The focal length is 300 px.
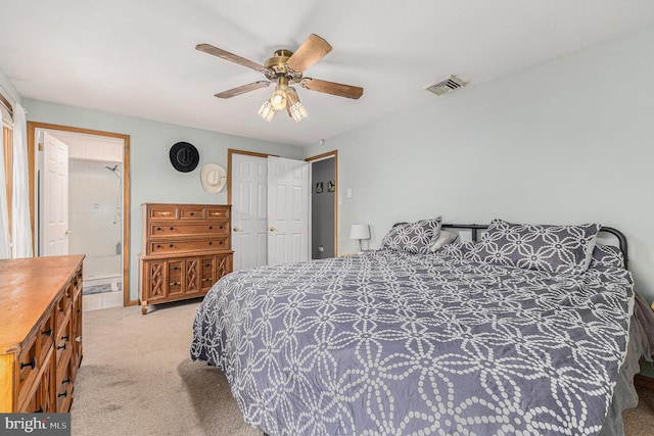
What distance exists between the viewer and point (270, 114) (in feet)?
7.44

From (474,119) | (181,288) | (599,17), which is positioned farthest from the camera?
(181,288)

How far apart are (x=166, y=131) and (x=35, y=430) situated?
385cm

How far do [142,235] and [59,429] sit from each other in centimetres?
326

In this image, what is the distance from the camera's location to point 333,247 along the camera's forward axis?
528 centimetres

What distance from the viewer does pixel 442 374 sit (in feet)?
2.71

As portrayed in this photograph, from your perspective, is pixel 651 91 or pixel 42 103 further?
pixel 42 103

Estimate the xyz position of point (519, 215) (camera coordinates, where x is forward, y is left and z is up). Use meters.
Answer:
(2.55, -1.67, 0.02)

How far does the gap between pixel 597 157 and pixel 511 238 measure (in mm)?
838

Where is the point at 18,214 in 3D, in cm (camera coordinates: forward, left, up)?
(256, 267, 3)

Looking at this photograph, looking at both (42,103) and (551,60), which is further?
(42,103)

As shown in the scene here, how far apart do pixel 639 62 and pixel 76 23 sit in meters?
3.78

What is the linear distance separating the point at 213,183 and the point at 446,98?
3.26m

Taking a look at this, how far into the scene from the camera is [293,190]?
5.03 m

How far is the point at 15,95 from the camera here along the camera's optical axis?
294 cm

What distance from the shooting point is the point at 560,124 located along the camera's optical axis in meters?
2.34

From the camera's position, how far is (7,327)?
780mm

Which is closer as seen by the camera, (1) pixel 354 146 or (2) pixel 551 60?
(2) pixel 551 60

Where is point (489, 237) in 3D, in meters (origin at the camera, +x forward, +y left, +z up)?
(2.36, -1.30, -0.16)

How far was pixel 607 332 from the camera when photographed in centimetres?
106

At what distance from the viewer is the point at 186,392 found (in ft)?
6.19

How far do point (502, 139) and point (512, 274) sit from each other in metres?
1.40

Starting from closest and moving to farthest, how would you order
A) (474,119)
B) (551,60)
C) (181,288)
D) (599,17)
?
(599,17) → (551,60) → (474,119) → (181,288)
